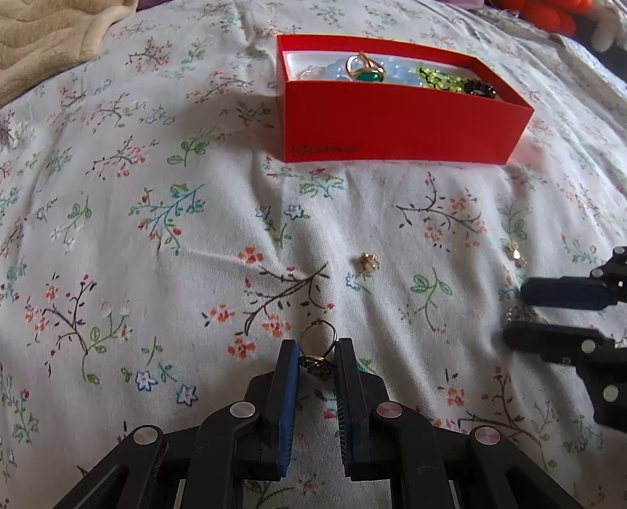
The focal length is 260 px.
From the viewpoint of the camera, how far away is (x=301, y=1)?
33.3 cm

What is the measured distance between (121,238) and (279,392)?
0.126 meters

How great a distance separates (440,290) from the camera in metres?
0.149

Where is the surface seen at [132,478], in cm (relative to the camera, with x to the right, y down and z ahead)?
(-4.2, 5.1, 4.9)

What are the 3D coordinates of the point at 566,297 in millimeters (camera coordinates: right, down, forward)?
(141, 23, 131)

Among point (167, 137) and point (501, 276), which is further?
point (167, 137)

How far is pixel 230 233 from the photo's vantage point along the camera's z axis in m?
0.154

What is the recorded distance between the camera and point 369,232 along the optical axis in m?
0.166

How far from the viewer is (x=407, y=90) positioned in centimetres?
16.0

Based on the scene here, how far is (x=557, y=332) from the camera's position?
10.7 cm

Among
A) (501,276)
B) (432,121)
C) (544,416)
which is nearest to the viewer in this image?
(544,416)

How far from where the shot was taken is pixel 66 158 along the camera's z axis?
196mm

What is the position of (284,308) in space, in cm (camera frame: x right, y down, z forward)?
(-1.3, 2.4, 13.6)

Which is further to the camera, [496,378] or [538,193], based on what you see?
[538,193]

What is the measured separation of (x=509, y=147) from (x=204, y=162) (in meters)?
0.225

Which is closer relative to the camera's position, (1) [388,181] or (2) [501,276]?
(2) [501,276]

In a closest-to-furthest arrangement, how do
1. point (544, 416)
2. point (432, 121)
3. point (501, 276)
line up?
1. point (544, 416)
2. point (501, 276)
3. point (432, 121)

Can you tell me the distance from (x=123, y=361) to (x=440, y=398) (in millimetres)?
141

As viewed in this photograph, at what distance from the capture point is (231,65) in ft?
0.858

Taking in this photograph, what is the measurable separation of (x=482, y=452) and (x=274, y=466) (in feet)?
0.168

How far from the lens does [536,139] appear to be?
0.234 metres

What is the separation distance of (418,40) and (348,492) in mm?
479

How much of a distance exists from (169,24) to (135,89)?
0.492ft
